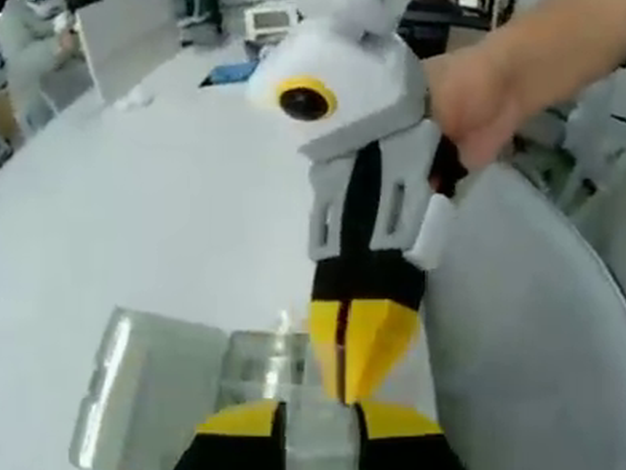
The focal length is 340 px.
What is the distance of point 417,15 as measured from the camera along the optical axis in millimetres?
2415

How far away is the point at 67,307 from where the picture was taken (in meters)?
0.38

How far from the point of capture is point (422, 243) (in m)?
0.13

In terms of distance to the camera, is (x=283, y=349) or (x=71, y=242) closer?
(x=283, y=349)

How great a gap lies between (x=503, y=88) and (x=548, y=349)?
216 millimetres

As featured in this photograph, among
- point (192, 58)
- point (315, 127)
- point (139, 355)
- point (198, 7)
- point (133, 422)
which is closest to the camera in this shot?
point (315, 127)

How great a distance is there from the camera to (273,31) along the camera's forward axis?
3.597 ft

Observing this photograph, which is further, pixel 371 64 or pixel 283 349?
pixel 283 349

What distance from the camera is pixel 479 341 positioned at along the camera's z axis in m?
0.30

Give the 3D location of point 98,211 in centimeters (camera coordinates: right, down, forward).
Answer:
(-38.6, -4.7, 52.3)

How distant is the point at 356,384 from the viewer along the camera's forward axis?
0.432 ft

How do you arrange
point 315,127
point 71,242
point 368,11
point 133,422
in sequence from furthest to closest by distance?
point 71,242 → point 133,422 → point 315,127 → point 368,11

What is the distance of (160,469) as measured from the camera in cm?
20.8

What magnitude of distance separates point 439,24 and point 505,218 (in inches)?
117.03

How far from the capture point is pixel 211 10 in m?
1.65

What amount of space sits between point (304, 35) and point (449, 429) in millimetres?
347

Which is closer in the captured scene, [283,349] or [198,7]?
[283,349]

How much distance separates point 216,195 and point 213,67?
802 mm

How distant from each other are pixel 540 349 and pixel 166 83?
1.21 m

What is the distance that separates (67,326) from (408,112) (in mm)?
460

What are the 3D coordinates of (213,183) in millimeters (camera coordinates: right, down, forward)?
(-168, -89, 553)

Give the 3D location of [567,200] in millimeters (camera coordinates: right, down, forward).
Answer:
(1492, -228, 1575)

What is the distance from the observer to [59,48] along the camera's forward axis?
934mm
